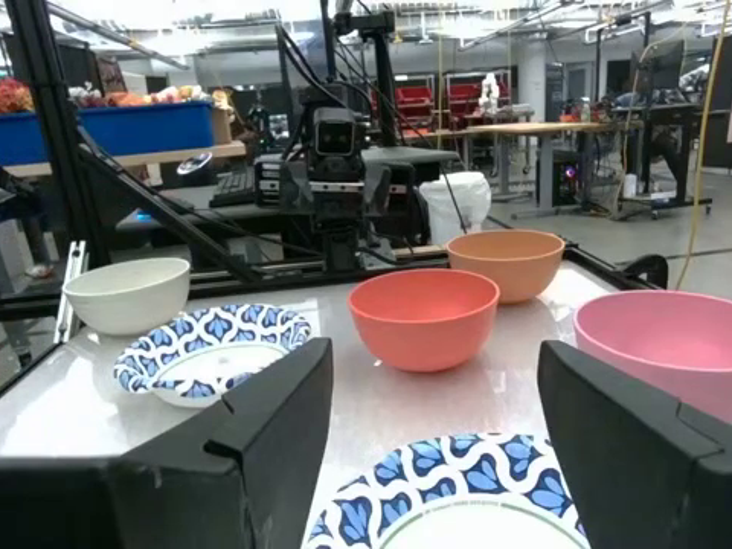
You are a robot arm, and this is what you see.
What's the range from the camera to point [650, 192]? Give it in inches. 175.3 in
Point [651, 282] and point [241, 46]: which one is nearer to the camera? Point [651, 282]
Which is at less depth: point [465, 273] or point [310, 295]? Point [465, 273]
How far back from the lens is point [122, 177]? Give it in inches. 28.6 in
I'm wondering how far point [316, 138] is from point [241, 46]. Give it in inches. 163.2 in
Compute the norm of the vector from point [465, 273] to point [650, 192]. Give it in inches. 184.5 in
Please tell me the depth of point [316, 138] as seen from the camera. Give it in inches. 23.2 in
